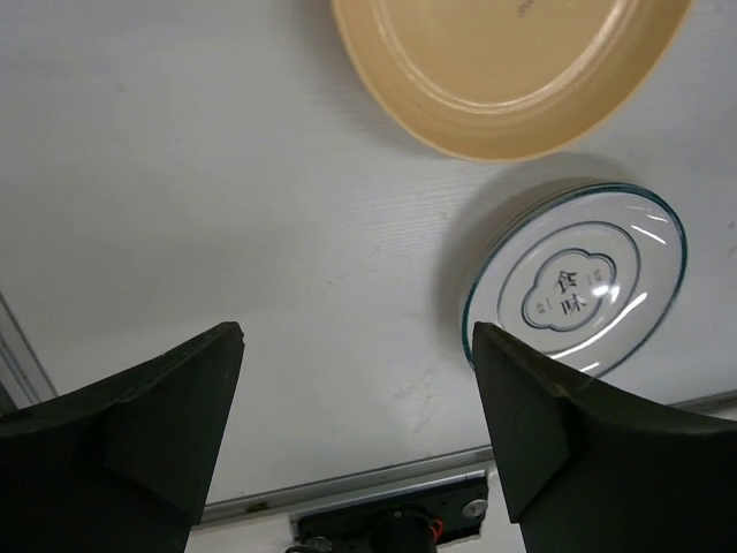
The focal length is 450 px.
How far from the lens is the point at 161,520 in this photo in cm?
9.5

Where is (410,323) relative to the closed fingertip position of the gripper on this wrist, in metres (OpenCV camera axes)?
(0.035, 0.014, 0.194)

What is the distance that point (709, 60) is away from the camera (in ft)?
0.941

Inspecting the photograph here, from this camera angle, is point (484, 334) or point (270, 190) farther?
point (270, 190)

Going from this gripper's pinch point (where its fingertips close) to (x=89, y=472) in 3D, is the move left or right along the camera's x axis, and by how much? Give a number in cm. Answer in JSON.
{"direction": "left", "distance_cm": 3.9}

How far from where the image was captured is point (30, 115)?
0.735 feet

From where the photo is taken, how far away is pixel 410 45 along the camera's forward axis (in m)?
0.236

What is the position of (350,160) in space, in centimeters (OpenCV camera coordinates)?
(-1.3, -7.3, 27.0)

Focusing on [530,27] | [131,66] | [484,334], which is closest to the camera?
[484,334]

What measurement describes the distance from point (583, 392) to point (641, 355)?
40.3 cm

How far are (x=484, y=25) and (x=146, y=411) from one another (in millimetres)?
248

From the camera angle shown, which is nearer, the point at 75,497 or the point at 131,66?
the point at 75,497

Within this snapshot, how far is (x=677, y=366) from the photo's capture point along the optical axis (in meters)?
0.444

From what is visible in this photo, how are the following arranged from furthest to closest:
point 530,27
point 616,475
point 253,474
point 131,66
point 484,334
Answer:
1. point 253,474
2. point 530,27
3. point 131,66
4. point 484,334
5. point 616,475

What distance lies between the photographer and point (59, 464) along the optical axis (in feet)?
0.212

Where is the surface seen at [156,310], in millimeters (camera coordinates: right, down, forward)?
(-141, 18, 293)

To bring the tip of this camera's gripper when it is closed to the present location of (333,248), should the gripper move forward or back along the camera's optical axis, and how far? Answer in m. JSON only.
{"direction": "forward", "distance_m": 0.148}

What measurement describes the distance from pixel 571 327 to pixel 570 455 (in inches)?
12.85

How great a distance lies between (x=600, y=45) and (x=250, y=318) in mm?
274

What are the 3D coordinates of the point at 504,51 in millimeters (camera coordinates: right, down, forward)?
(74, -129, 250)

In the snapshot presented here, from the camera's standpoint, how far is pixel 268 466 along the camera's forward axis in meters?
0.391

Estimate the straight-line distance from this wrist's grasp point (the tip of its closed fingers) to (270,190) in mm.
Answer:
150

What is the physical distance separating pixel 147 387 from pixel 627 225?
34.2 cm

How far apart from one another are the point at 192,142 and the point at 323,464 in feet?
0.965

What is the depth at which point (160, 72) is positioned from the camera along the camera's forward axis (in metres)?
0.226

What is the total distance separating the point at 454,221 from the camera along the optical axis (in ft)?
1.007
